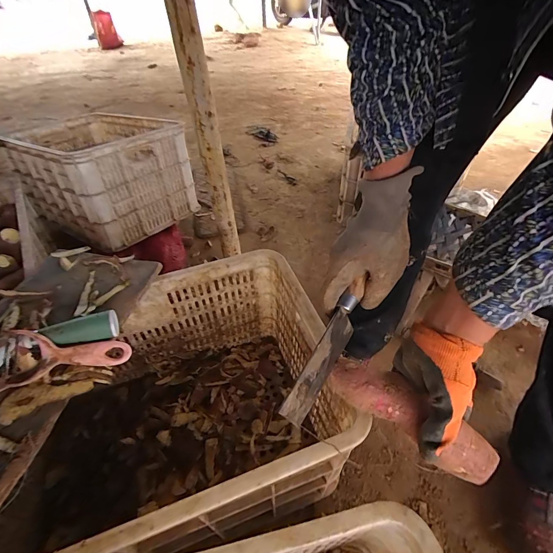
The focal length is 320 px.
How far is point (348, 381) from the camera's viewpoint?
0.358 m

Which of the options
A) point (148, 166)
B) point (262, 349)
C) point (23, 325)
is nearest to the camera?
point (23, 325)

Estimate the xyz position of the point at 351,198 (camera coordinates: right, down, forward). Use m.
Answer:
(0.233, -0.242, 0.988)

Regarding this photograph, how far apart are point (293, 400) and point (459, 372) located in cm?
16.0

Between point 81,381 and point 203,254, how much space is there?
631 millimetres

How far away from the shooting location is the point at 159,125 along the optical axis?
102.0 centimetres

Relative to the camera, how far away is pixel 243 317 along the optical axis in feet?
2.281

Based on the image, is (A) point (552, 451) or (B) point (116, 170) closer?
(A) point (552, 451)

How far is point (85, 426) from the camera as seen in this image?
63.6 centimetres

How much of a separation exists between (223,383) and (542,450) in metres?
0.564

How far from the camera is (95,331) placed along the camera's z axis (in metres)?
0.433

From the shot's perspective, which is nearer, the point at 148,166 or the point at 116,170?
the point at 116,170

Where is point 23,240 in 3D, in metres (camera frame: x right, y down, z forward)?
(-0.508, -0.072, 0.632)

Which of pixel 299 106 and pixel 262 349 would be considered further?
pixel 299 106

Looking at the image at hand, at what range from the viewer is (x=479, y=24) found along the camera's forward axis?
30.5 cm

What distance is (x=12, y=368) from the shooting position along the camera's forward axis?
0.398 metres

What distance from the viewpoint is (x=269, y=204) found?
123.0cm

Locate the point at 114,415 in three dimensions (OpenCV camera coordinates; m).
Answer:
(-0.333, 0.286, 0.647)

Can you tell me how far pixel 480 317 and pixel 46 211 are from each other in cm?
121.5

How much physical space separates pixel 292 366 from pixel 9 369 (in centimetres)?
46.8

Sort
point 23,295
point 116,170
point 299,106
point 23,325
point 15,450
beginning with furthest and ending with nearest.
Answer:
point 299,106, point 116,170, point 23,295, point 23,325, point 15,450

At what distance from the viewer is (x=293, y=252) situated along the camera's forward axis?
1.004 meters

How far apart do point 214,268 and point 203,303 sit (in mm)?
89
